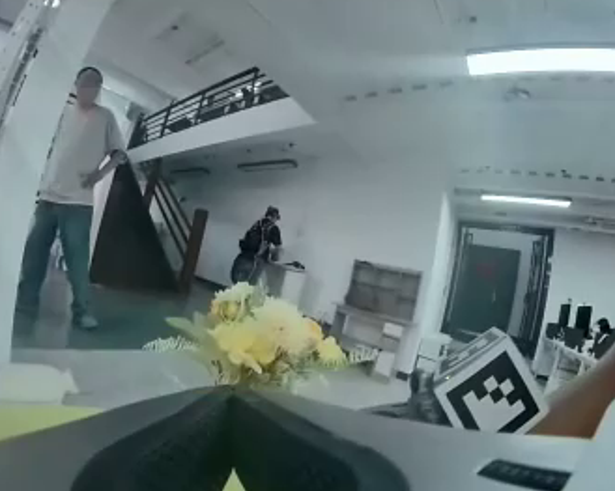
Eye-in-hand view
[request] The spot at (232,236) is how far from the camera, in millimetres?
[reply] ~4840 millimetres
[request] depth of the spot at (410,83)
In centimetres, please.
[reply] ~239.8 centimetres
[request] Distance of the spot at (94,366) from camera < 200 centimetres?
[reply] yes
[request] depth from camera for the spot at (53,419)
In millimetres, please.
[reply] ~295 millimetres
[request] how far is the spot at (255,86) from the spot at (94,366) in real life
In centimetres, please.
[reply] ~430.8 centimetres
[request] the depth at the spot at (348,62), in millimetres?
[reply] ~2268 millimetres
